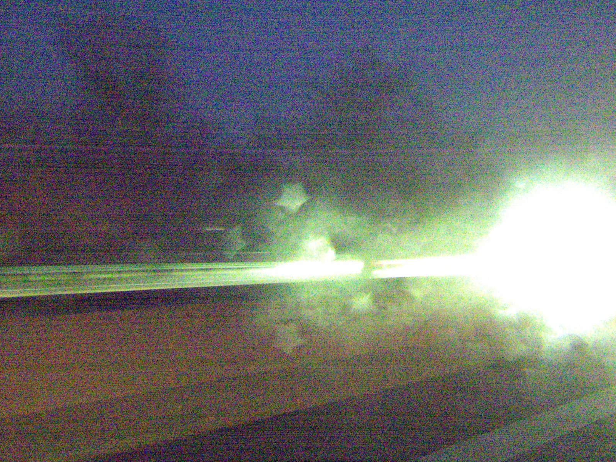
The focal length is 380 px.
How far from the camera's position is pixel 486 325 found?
469 centimetres

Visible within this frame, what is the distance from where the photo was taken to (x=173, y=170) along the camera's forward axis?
93.5ft

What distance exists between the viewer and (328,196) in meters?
34.9

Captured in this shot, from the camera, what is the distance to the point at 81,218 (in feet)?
78.4

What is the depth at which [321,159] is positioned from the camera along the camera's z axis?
3232cm

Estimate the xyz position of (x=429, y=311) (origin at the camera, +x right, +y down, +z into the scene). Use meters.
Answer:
(1.40, 0.89, 4.27)

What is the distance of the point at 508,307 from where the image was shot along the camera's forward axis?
16.0ft

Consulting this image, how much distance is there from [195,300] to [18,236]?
2933 cm

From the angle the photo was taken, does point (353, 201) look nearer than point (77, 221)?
No

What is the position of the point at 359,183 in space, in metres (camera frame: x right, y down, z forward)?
(4.23, -3.78, 31.02)

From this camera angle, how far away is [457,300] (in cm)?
449

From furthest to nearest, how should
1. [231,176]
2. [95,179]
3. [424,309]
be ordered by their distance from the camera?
[231,176], [95,179], [424,309]

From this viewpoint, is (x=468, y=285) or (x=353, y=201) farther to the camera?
(x=353, y=201)

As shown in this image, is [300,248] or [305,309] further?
[300,248]

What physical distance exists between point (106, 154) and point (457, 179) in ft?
137

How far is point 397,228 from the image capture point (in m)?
39.5

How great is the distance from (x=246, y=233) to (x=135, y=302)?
108 ft

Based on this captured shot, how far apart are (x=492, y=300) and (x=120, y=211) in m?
27.3

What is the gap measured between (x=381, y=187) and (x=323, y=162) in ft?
17.8

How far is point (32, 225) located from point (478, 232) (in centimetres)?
5469

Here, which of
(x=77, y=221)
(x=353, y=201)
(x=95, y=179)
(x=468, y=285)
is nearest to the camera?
(x=468, y=285)

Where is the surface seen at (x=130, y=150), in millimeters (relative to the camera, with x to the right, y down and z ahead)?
(-14297, -6257, 31688)

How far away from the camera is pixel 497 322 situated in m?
4.77
